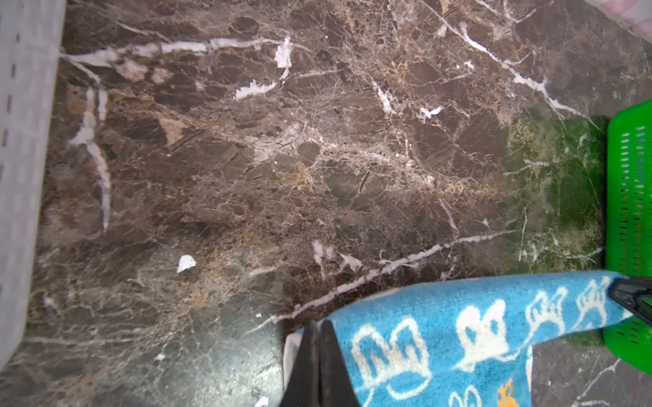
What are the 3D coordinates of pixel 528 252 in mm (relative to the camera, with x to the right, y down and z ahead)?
(235, 51, 254)

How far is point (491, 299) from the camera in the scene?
131 mm

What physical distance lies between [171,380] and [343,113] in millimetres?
197

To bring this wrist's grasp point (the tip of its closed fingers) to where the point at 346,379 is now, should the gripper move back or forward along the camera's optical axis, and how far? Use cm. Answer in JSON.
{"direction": "back", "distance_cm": 3.0}

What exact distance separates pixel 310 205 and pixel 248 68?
0.310 feet

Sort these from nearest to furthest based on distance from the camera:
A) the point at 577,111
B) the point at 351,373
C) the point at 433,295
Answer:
the point at 351,373
the point at 433,295
the point at 577,111

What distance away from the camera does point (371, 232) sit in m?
0.183

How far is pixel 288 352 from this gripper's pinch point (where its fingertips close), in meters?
0.076

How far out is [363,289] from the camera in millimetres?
180

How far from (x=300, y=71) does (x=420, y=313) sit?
160 millimetres

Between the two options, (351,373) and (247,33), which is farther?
(247,33)

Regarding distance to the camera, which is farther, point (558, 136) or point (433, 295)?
point (558, 136)

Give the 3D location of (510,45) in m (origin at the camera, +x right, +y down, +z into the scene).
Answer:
(0.206, -0.157, 0.243)

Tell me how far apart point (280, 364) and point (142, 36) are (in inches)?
8.22

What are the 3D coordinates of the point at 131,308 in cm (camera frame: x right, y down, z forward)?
(-10.4, 5.5, 12.8)

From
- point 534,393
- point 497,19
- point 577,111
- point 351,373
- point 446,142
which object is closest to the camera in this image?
point 351,373

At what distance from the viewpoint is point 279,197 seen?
0.516 feet

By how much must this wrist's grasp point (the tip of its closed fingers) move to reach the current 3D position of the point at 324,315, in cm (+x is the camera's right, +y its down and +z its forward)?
(0.6, 2.6, 7.5)

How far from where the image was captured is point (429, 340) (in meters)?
0.114

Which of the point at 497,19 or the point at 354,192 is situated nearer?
the point at 354,192

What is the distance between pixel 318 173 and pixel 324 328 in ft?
0.339

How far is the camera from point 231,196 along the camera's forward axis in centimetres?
14.6

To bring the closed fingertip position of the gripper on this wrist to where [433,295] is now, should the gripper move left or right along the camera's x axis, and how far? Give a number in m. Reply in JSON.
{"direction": "right", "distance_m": 0.062}

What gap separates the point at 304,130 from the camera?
0.536 ft

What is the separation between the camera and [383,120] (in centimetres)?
18.7

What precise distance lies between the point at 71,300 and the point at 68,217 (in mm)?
40

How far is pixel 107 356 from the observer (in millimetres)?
125
